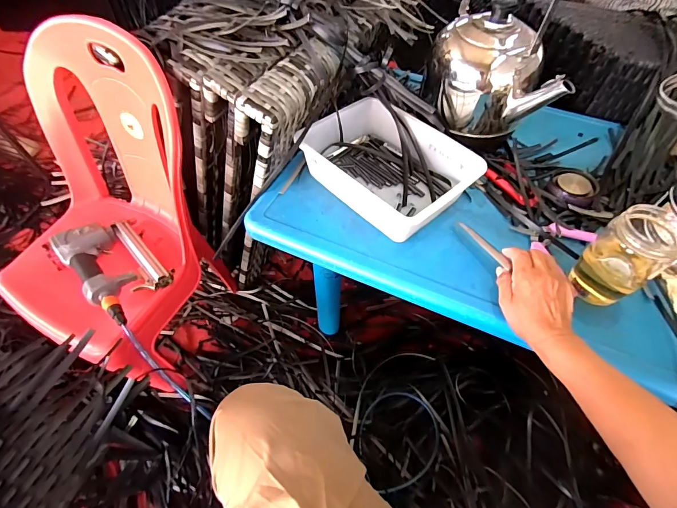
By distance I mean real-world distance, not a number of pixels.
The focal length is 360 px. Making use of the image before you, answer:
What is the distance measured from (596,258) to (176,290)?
706 mm

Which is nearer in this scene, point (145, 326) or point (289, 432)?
point (289, 432)

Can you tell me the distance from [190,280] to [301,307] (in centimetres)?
37.8

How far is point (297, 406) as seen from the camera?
20.45 inches

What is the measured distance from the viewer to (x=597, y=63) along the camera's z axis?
0.750 meters

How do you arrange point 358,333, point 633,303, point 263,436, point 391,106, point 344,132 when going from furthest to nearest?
point 358,333
point 344,132
point 391,106
point 633,303
point 263,436

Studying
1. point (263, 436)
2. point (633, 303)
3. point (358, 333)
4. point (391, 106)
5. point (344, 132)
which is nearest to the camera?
point (263, 436)

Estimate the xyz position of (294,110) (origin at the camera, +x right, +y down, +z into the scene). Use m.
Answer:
(-0.064, -0.210, 0.529)

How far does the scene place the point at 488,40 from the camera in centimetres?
63.6

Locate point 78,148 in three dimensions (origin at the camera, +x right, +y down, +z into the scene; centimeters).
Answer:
(-52.9, -21.6, 73.5)

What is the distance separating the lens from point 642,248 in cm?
42.6

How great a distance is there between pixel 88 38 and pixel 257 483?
70.5cm

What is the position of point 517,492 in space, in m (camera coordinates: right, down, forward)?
(0.367, 0.490, 0.741)

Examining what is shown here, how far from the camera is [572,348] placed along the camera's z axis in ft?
1.412

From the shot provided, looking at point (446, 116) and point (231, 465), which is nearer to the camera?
point (231, 465)

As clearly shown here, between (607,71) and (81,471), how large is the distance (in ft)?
3.548

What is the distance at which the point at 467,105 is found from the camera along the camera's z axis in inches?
26.62

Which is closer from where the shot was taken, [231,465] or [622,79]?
[231,465]

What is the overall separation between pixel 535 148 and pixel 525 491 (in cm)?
69.9

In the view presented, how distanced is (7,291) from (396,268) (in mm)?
753

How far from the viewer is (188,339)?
995 mm

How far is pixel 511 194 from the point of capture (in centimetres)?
63.1

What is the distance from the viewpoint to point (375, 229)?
1.931 feet
